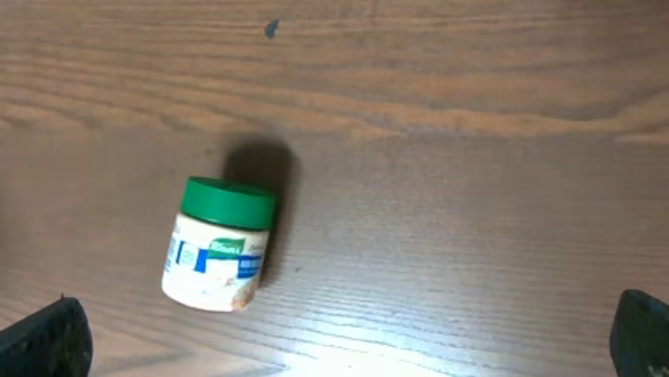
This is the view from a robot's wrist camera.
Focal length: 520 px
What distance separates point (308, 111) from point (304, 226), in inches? 3.5
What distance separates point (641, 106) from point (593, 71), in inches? 1.5
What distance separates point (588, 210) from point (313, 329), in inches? 8.4
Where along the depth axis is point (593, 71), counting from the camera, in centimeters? 34.2
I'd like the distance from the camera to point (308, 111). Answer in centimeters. 40.1
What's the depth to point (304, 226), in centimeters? 40.2
